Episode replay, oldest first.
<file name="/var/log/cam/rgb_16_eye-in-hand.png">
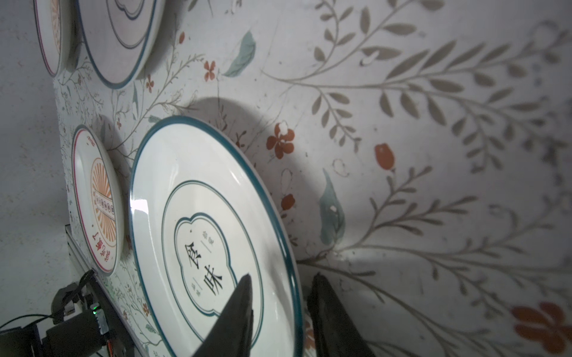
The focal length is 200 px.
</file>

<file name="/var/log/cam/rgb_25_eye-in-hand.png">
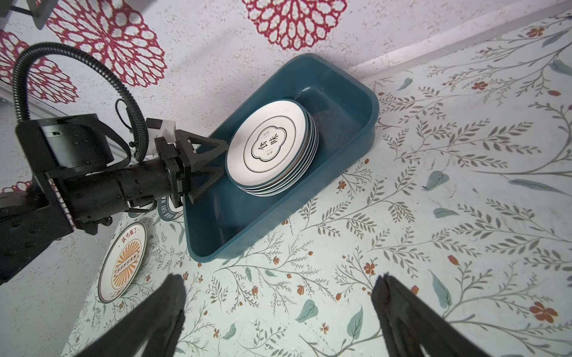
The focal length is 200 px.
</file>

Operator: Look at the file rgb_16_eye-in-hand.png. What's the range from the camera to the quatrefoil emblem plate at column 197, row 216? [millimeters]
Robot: 141 millimetres.
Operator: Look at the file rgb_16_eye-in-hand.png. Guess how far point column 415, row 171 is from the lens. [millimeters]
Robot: 70 millimetres.
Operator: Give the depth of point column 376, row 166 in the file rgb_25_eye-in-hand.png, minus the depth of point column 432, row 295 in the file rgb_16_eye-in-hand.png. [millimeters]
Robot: 226 millimetres.
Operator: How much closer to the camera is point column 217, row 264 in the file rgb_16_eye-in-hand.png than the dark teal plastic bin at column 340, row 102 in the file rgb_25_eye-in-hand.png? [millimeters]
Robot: 225 millimetres.
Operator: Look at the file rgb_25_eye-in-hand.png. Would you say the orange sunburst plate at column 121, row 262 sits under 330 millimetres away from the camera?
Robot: No.
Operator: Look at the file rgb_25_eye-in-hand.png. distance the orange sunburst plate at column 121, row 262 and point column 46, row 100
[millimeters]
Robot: 469 millimetres.
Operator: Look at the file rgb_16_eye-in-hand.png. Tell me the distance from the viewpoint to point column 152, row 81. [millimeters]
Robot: 167 millimetres.
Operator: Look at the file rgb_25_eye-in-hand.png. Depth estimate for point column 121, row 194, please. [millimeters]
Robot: 259 millimetres.
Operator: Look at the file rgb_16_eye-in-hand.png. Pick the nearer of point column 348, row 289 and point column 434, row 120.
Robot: Point column 434, row 120.
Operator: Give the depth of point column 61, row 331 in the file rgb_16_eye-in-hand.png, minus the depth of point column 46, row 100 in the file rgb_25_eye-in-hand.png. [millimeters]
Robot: -262 millimetres.
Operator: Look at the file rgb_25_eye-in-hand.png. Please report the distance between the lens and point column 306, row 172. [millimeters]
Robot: 347 millimetres.
